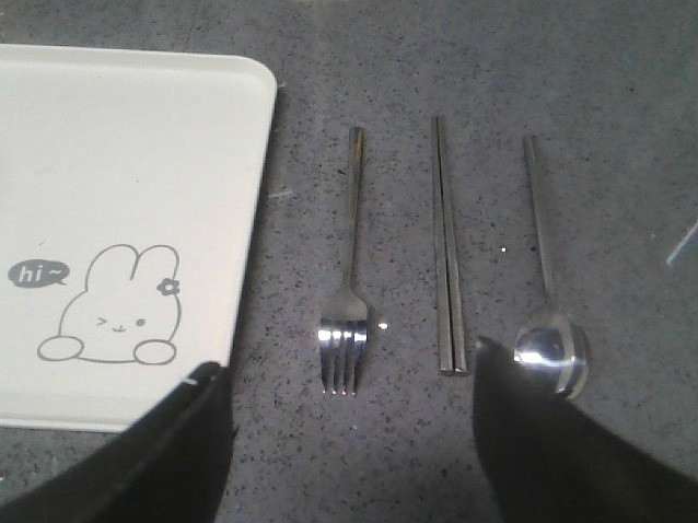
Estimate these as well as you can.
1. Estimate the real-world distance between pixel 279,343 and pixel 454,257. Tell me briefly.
Best guess: 0.110 m.
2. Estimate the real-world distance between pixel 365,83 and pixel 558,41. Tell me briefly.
Best guess: 0.164 m.
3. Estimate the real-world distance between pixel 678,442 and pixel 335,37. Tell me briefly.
Best guess: 0.350 m.
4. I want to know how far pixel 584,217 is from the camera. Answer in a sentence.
It's about 0.328 m away.
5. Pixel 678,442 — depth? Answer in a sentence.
The depth is 0.254 m.
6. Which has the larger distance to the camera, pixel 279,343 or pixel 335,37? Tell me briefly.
Pixel 335,37, by depth.
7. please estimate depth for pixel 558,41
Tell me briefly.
About 0.428 m from the camera.
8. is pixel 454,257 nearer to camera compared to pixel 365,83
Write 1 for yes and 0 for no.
1
